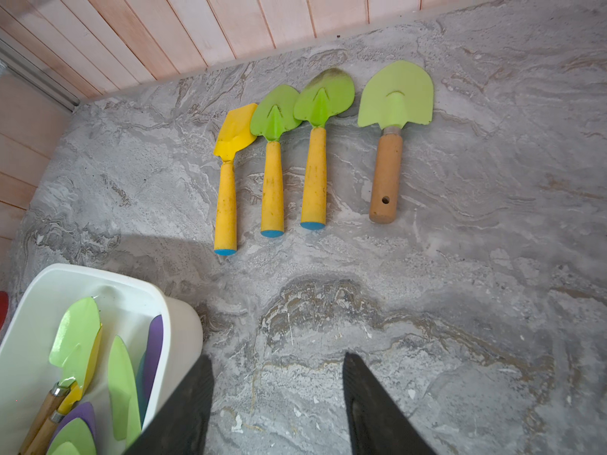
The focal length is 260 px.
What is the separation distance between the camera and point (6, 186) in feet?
1.598

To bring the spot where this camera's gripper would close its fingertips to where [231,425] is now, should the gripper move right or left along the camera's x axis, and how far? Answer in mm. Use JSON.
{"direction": "left", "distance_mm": 60}

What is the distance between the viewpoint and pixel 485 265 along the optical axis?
0.715 feet

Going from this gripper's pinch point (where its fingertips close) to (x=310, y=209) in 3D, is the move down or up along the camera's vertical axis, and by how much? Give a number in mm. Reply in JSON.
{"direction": "up", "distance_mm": 66}

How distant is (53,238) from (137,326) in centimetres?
27.8

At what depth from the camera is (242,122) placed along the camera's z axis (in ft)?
1.061

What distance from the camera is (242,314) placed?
26.5 centimetres

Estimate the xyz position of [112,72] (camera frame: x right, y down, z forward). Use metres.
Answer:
(-0.399, -0.302, 0.493)

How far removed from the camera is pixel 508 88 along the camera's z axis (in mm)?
257

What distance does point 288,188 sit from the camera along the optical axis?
0.975ft

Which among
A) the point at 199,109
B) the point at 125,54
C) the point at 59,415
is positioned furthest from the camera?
the point at 125,54

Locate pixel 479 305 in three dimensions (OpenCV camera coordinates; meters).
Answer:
(0.135, 0.056, 0.211)

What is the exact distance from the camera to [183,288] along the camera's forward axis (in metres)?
0.297

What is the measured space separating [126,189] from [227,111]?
20.4 cm

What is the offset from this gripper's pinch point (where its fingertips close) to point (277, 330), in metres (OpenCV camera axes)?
(-0.019, 0.045, 0.154)

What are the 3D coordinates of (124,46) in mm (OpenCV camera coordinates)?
(-331, -311, 436)

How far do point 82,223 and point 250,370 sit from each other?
1.253 feet

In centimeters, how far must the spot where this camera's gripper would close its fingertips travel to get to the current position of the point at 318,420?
16.0

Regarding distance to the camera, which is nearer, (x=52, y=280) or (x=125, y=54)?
(x=52, y=280)

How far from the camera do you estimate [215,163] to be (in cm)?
34.4

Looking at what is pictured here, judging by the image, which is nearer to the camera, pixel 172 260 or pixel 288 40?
pixel 172 260

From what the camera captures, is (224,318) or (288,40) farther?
(288,40)

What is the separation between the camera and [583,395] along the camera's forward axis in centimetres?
18.2

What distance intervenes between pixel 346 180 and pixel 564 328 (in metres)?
0.194

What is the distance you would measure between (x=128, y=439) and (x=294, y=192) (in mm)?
294

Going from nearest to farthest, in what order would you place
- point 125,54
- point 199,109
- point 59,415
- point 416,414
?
point 416,414, point 59,415, point 199,109, point 125,54

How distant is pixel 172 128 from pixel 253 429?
0.402 metres
